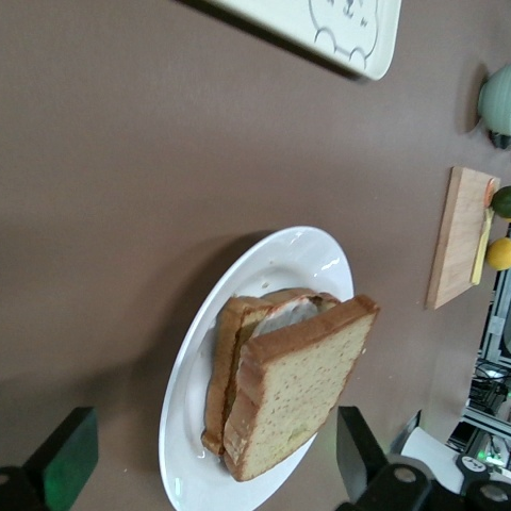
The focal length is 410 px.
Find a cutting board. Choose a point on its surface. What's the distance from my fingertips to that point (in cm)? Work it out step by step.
Where the fingertips would meet: at (218, 416), depth: about 16.4 cm
Cutting board: at (464, 208), depth: about 69.9 cm
Ahead = object depth - fingertip depth = 69.9 - 16.4 = 53.5 cm
Right of the fingertips: about 38.6 cm
Down from the fingertips: about -15.1 cm
Total distance = sqrt(ahead^2 + right^2 + down^2) = sqrt(53.5^2 + 38.6^2 + (-15.1)^2) = 67.7 cm
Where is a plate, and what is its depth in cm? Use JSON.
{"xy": [298, 256], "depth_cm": 30.5}
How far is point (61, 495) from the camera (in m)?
0.121
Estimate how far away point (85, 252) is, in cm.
20.0
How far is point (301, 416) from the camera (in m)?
0.294
